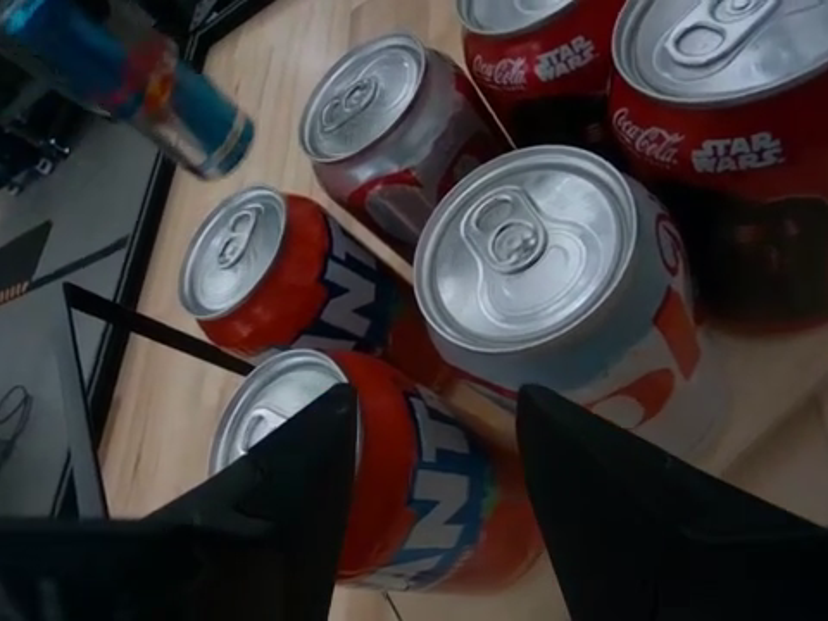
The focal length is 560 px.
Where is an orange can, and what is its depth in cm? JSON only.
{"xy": [288, 287], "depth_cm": 18.6}
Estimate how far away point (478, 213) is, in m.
0.135
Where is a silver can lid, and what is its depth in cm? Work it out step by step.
Pixel: (364, 92)
Endpoints: (306, 153), (417, 42)
Size in pixels = √((417 − 306)² + (153 − 42)²) = 157 px
Physical size ≈ 5.2 cm
Depth = focal length × physical size / size in pixels = 560 × 5.2 / 157 = 18.5 cm
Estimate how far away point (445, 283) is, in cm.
13.6
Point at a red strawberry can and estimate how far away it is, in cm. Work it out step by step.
Pixel: (399, 131)
Endpoints: (337, 202), (456, 66)
Size in pixels = √((456 − 337)² + (202 − 66)²) = 181 px
Physical size ≈ 6.0 cm
Depth = focal length × physical size / size in pixels = 560 × 6.0 / 181 = 18.6 cm
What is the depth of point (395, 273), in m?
0.225
